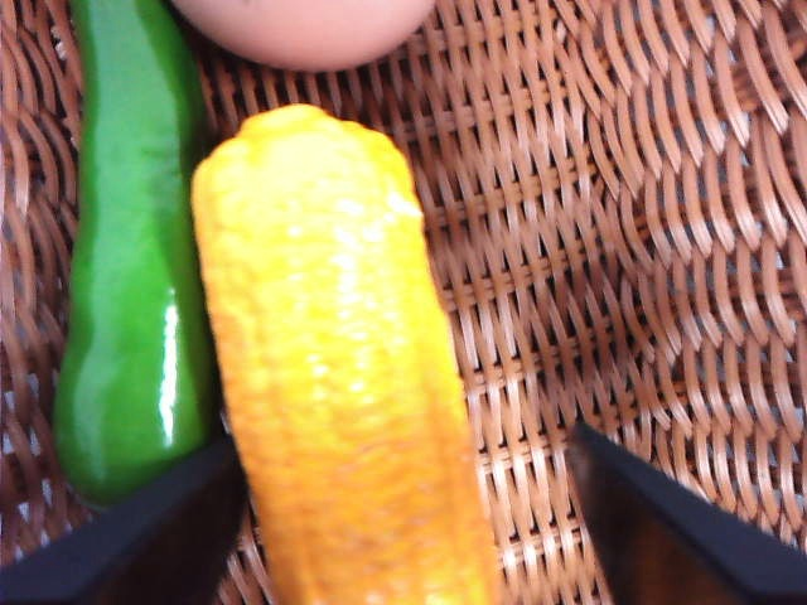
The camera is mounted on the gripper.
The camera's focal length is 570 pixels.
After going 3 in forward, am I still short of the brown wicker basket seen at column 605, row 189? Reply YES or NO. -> NO
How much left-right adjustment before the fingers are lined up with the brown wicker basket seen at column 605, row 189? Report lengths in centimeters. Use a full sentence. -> With respect to the gripper tips, the lateral displacement of the brown wicker basket seen at column 605, row 189 is 4.9 cm to the right.
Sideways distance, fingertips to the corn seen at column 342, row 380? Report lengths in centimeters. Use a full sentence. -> Compared with the fingertips, the corn seen at column 342, row 380 sits off to the side by 1.3 cm to the left.
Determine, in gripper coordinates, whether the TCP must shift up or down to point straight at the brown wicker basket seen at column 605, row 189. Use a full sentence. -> In the tool frame, the vertical direction toward the brown wicker basket seen at column 605, row 189 is up.
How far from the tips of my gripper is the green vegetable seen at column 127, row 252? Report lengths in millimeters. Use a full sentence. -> The gap between the jaw tips and the green vegetable seen at column 127, row 252 is about 70 mm.
